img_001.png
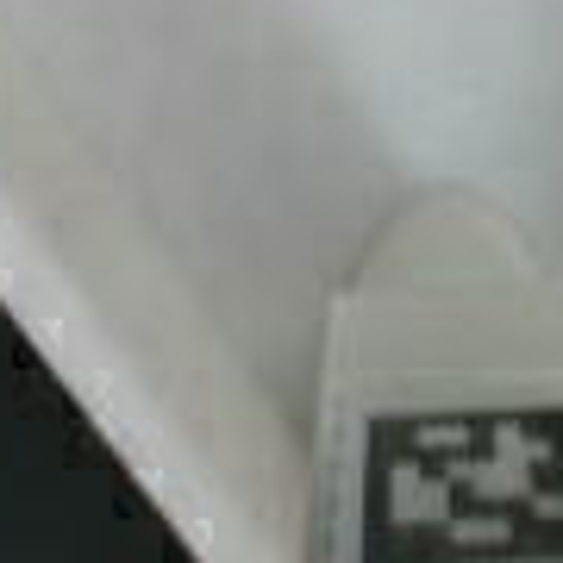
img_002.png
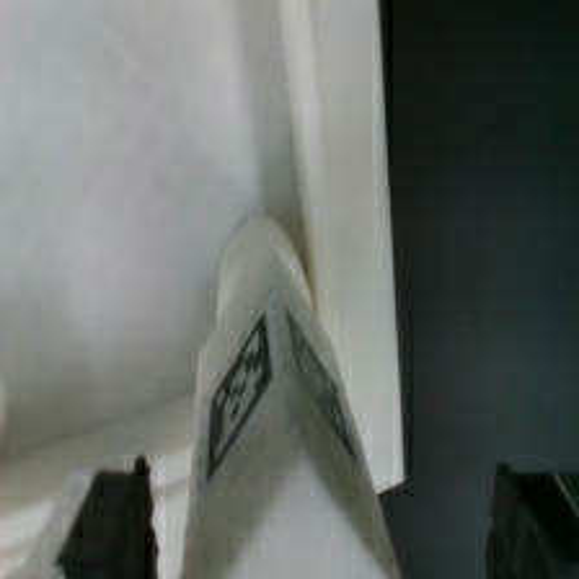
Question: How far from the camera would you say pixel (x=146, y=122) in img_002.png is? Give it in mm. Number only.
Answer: 149

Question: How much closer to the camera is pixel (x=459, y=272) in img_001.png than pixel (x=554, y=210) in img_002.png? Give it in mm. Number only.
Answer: 45

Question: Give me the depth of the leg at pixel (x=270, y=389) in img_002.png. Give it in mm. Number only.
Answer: 86

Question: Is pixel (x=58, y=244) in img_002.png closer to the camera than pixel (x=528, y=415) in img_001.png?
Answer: no

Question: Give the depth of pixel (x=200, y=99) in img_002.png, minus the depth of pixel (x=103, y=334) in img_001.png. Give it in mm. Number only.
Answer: 27

